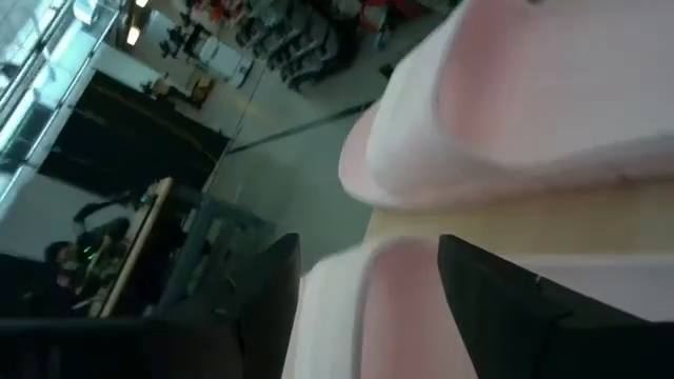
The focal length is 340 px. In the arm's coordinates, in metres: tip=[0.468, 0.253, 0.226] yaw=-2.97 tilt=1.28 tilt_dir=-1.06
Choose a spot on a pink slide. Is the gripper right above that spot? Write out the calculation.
Pink slide: pixel (522, 108)
Going straight down, the gripper lands at: (495, 320)
Gap right in the image ~ 0.055 m
Gap up in the image ~ 0.066 m
Image right, in the arm's axes = (cos(yaw), sin(yaw)) = (cos(-2.97), sin(-2.97)) = (-0.985, -0.171)
Image up, in the arm's axes = (-sin(yaw), cos(yaw)) = (0.171, -0.985)
Move = gap right * image right + gap up * image up = 0.055 * (-0.985, -0.171) + 0.066 * (0.171, -0.985) = (-0.043, -0.074) m
Target = tip + move = (0.468, 0.253) + (-0.043, -0.074) = (0.425, 0.179) m
Length of the move = sqrt((-0.043)**2 + (-0.074)**2) = 0.086 m
Lined up (within 0.02 m)? 0.086 >= 0.02, so no
